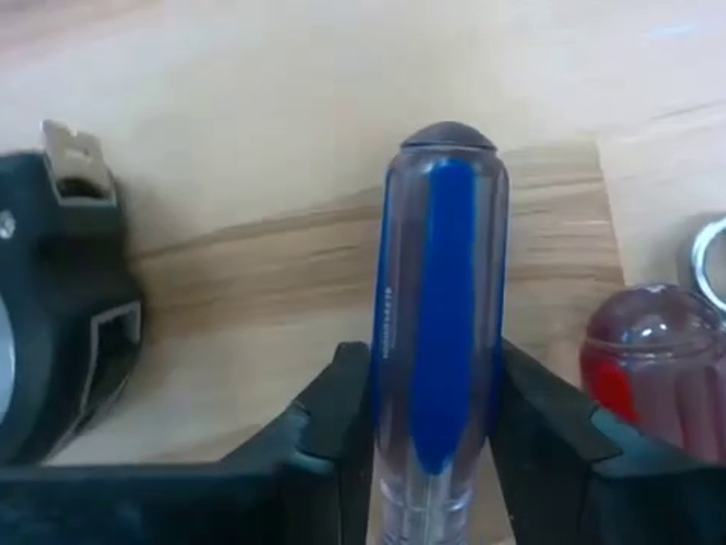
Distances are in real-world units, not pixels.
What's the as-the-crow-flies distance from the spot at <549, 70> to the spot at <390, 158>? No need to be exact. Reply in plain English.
The Euclidean distance from the spot at <549, 70> to the spot at <390, 158> measures 29 millimeters.
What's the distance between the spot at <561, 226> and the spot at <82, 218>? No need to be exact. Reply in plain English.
The vector from the spot at <561, 226> to the spot at <82, 218> has a length of 74 millimeters.
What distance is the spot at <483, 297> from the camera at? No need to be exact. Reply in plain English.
The camera depth at the spot at <483, 297> is 73 millimeters.
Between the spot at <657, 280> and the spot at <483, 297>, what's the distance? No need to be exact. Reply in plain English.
The real-world distance between the spot at <657, 280> and the spot at <483, 297> is approximately 31 millimeters.
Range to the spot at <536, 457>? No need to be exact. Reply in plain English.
The depth of the spot at <536, 457> is 71 millimeters.
